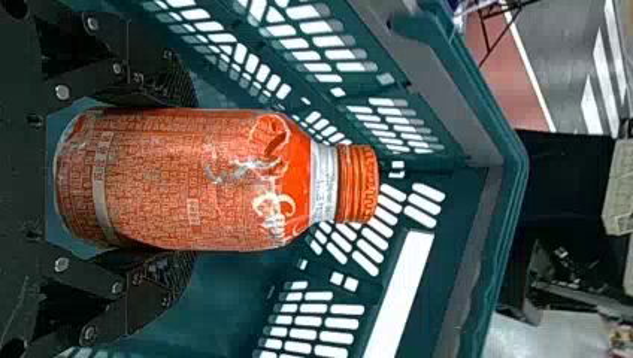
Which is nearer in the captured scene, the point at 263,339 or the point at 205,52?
the point at 205,52

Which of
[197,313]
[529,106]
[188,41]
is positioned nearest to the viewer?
[188,41]

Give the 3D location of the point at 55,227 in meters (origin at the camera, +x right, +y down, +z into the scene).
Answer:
(-0.224, 0.043, 0.275)

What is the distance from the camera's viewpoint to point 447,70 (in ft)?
0.683

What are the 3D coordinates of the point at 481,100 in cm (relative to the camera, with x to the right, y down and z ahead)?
(11.3, -5.3, 22.1)

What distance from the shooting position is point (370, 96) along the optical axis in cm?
26.9

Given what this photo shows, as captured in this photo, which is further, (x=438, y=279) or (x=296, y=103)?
(x=296, y=103)

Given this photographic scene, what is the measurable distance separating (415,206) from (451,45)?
0.559 feet

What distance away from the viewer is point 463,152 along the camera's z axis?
28.4 cm

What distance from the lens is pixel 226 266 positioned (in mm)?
375

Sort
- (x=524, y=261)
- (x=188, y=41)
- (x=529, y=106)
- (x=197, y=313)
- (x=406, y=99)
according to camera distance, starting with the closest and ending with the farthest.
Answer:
(x=406, y=99) < (x=188, y=41) < (x=197, y=313) < (x=524, y=261) < (x=529, y=106)

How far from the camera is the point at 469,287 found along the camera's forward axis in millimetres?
246

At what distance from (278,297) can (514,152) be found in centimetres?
30.3

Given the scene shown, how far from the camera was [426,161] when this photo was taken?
1.074 feet

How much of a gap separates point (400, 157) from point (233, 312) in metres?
0.265

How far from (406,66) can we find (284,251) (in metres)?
0.281

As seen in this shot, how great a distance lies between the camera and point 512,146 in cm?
25.6

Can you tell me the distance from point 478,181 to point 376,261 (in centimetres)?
12.2

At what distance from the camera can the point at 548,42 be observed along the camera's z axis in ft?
7.620

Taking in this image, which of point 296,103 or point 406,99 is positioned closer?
point 406,99

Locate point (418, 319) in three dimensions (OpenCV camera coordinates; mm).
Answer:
(83, 116, 262)

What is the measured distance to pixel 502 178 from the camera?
26.9 centimetres

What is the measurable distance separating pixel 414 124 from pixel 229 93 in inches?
7.98
